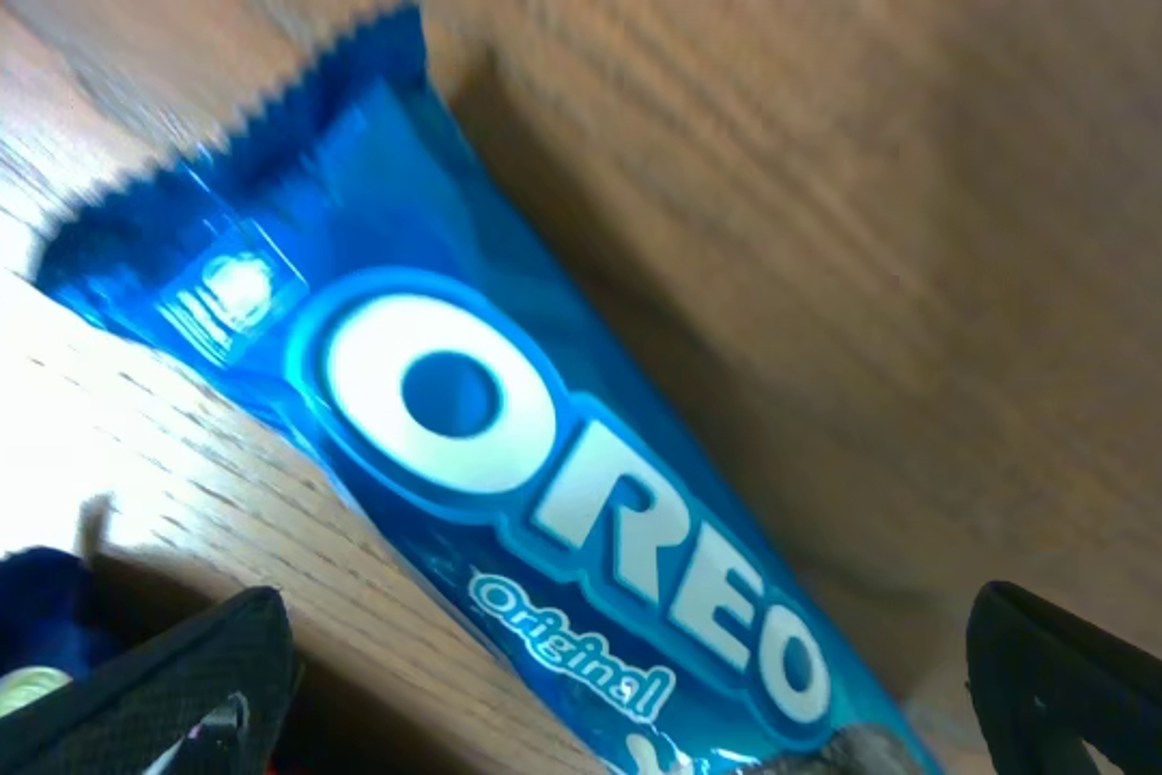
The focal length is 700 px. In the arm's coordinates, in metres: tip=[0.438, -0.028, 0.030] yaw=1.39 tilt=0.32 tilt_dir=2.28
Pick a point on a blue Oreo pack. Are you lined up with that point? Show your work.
Blue Oreo pack: at (319, 259)
Where the gripper would land: (612, 630)
Error right in the picture ≈ -0.035 m
Error up in the picture ≈ 0.051 m
Picture right, in the arm's axes = (cos(yaw), sin(yaw)) = (cos(1.39), sin(1.39)) = (0.180, 0.984)
Picture up, in the arm's axes = (-sin(yaw), cos(yaw)) = (-0.984, 0.180)
Move = error right · picture right + error up · picture up = -0.035 · (0.180, 0.984) + 0.051 · (-0.984, 0.180) = (-0.056, -0.025) m
Target = tip + move = (0.438, -0.028) + (-0.056, -0.025) = (0.382, -0.053) m
Length of the move = √((-0.056)² + (-0.025)²) = 0.061 m
Lined up (within 0.02 m)? 0.061 ≥ 0.02, so no
